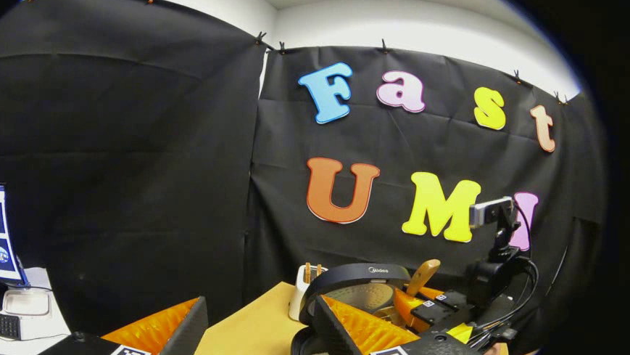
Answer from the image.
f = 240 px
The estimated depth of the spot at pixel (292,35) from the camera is 1101 millimetres.
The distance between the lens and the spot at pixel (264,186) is 1022 millimetres.
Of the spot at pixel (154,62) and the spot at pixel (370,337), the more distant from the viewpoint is the spot at pixel (154,62).
